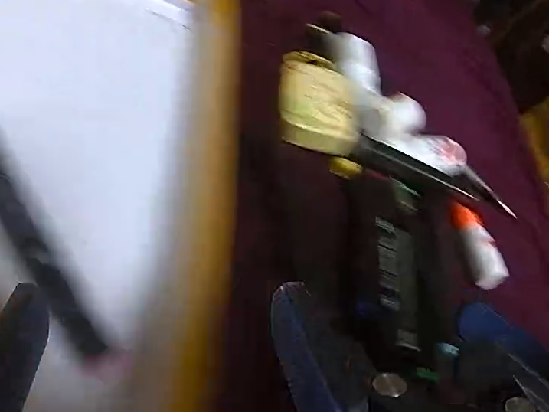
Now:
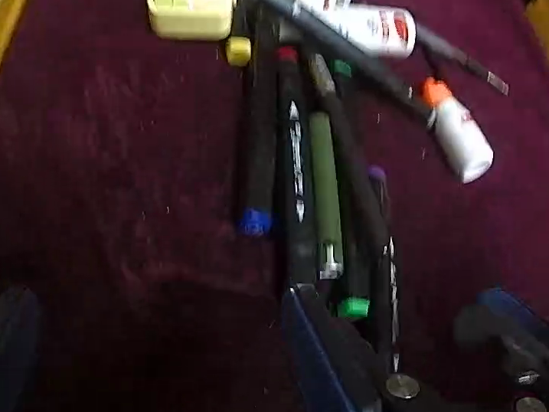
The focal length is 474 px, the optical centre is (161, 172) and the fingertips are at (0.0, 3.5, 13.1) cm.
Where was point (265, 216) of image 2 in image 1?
[369, 307]
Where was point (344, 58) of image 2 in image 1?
[413, 182]
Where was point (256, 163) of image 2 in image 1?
[362, 264]
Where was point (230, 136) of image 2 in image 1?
[337, 236]
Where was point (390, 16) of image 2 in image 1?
[442, 146]
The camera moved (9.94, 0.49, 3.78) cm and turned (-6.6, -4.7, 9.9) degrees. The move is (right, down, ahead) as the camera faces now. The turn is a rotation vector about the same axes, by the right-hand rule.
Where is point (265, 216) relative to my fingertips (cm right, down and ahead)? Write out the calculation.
Match in image 1: (369, 307)
Lens distortion: too large to triangulate
Depth by eye: about 19.8 cm
Right of the camera = (x - centre x) * depth / focal length = (265 - 161) * 19.8 / 474 = 4.3 cm
Down from the camera = (y - centre y) * depth / focal length = (216 - 172) * 19.8 / 474 = 1.8 cm
Offset = (right, down, depth) - fingertips = (4.3, 1.8, 19.8) - (0.0, 3.5, 13.1) = (4.3, -1.7, 6.7) cm
Between the fingers? no
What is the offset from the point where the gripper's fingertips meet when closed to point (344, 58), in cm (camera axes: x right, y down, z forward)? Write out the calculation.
Match in image 1: (413, 182)
Lens distortion: too large to triangulate
Depth by eye: about 25.8 cm
Right of the camera: about 10.7 cm
Down from the camera: about -6.7 cm
Offset = (right, down, depth) - fingertips = (10.7, -6.7, 25.8) - (0.0, 3.5, 13.1) = (10.7, -10.2, 12.7) cm
Between the fingers? no
